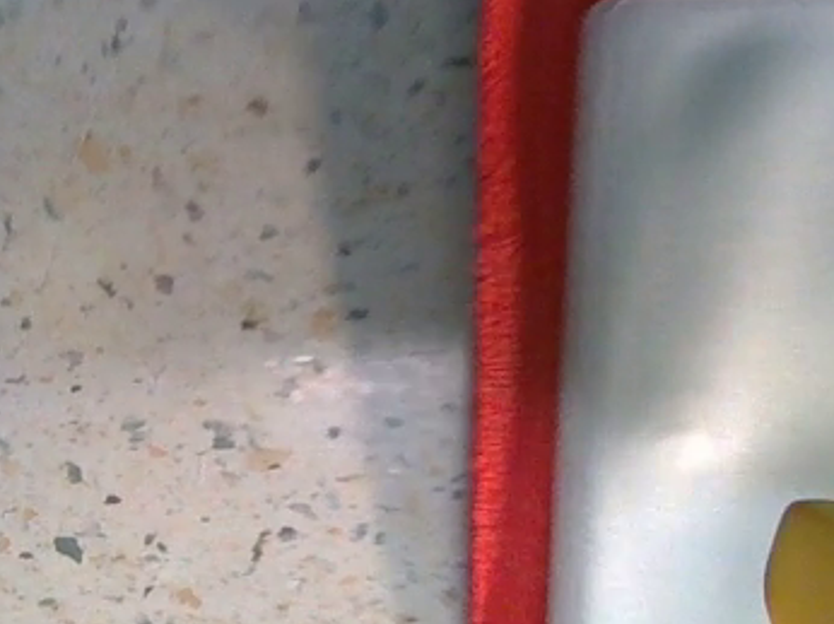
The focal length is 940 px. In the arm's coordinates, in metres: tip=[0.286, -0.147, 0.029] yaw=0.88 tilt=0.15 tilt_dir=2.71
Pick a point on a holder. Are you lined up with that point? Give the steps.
Holder: at (526, 350)
Where the gripper would land: (309, 434)
Error right in the image: about 0.024 m
Error up in the image: about 0.013 m
Image right, in the arm's axes = (cos(yaw), sin(yaw)) = (cos(0.88), sin(0.88)) = (0.637, 0.771)
Image up, in the arm's axes = (-sin(yaw), cos(yaw)) = (-0.771, 0.637)
Move = error right * image right + error up * image up = 0.024 * (0.637, 0.771) + 0.013 * (-0.771, 0.637) = (0.005, 0.027) m
Goal = tip + move = (0.286, -0.147) + (0.005, 0.027) = (0.291, -0.120) m
Distance to move = sqrt(0.005^2 + 0.027^2) = 0.027 m
Lined up (within 0.02 m)? 0.027 >= 0.02, so no
